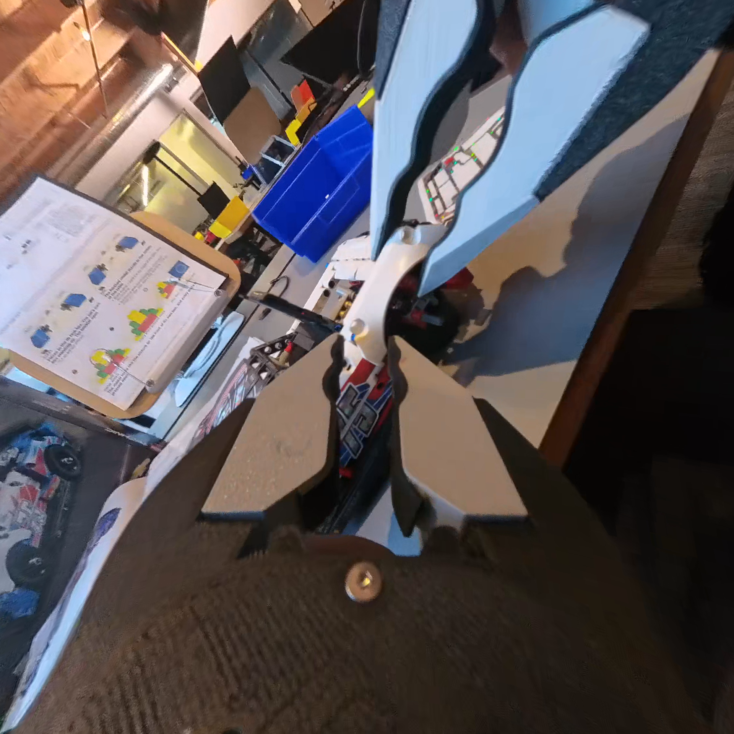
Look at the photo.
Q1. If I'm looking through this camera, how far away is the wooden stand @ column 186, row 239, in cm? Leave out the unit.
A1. 58

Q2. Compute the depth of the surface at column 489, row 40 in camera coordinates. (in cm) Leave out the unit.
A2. 10

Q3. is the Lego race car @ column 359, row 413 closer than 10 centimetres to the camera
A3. No

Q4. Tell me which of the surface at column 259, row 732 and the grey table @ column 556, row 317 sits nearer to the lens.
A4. surface at column 259, row 732

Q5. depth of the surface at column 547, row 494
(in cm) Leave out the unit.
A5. 7

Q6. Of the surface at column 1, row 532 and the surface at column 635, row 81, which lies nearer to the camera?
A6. surface at column 635, row 81

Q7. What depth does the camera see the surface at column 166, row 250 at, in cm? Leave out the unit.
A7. 57

